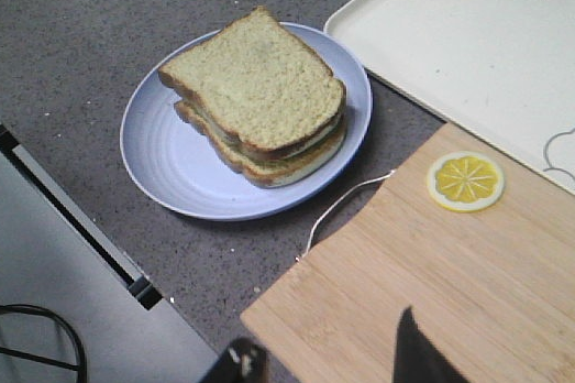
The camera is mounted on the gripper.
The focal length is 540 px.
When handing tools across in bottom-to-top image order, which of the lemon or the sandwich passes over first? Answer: the lemon
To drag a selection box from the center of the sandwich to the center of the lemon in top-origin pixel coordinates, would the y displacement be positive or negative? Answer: positive
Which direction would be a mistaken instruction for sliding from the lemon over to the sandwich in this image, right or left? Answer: right
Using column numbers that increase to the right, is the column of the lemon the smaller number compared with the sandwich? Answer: no
